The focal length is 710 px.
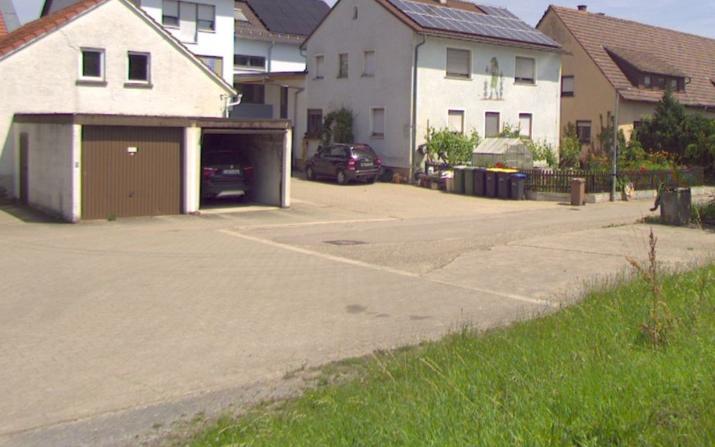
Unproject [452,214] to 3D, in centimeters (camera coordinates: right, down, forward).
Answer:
(286, -26, 2118)

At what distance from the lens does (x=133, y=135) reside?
18.1 m

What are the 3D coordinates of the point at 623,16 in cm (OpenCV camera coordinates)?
(1885, -1402, 4821)

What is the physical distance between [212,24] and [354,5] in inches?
329

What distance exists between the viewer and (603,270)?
36.6 feet

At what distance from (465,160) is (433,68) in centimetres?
445

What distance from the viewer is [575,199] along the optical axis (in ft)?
81.7

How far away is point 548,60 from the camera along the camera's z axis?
36298mm

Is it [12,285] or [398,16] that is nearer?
[12,285]

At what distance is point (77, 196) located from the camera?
684 inches

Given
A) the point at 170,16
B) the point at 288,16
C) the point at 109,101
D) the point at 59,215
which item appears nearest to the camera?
the point at 59,215

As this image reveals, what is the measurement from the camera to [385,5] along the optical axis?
31777 millimetres

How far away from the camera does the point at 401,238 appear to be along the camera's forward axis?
15.7 m

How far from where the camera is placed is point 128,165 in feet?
59.5

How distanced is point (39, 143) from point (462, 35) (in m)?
19.2

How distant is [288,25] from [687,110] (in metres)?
26.3

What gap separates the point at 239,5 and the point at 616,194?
25.6 meters

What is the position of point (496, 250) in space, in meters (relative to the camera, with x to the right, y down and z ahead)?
(2.65, 0.50, 13.52)

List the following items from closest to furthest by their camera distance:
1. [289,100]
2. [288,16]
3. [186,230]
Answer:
[186,230] → [289,100] → [288,16]

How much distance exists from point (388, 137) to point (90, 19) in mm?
14103

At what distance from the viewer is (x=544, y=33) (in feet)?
121

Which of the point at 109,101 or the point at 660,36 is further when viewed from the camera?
the point at 660,36
